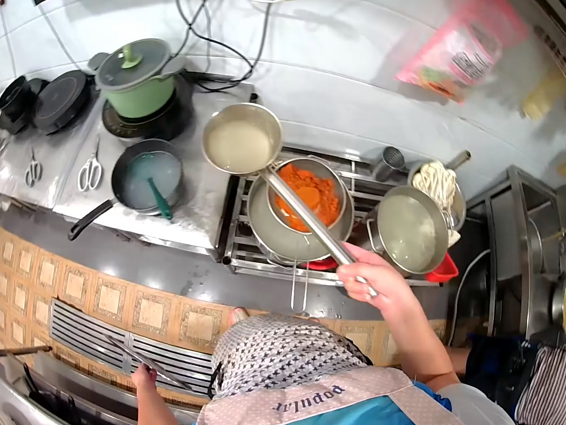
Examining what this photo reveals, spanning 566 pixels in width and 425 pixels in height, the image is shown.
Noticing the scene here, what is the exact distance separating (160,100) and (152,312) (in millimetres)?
1141

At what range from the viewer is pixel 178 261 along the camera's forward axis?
4.476 feet

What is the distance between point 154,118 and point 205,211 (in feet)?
1.081

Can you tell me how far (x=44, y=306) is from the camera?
3.487 ft

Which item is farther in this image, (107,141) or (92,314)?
(92,314)

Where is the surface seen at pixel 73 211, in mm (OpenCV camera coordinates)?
(-631, 1, 589)

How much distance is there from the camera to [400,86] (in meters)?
0.718

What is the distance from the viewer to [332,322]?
4.502 ft

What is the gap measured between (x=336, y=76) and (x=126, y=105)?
0.702 metres

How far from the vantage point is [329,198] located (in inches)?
35.77

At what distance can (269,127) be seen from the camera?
1.626 ft

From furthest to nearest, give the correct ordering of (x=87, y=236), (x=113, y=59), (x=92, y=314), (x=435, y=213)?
(x=87, y=236)
(x=92, y=314)
(x=435, y=213)
(x=113, y=59)

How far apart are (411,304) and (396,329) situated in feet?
0.151

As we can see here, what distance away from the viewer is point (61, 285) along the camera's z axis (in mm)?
1154

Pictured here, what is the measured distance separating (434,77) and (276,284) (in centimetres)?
125.0

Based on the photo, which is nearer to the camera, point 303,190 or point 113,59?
point 113,59

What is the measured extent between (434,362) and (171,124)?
2.908 ft

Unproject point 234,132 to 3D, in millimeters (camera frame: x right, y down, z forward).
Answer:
(-95, -160, 491)

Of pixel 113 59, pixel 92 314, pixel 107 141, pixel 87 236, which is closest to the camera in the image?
pixel 113 59

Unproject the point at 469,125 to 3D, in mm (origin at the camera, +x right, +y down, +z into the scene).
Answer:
(824, -376, 864)

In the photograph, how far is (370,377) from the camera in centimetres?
23.2

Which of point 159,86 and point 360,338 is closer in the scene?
point 159,86

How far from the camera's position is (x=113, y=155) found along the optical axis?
2.264ft
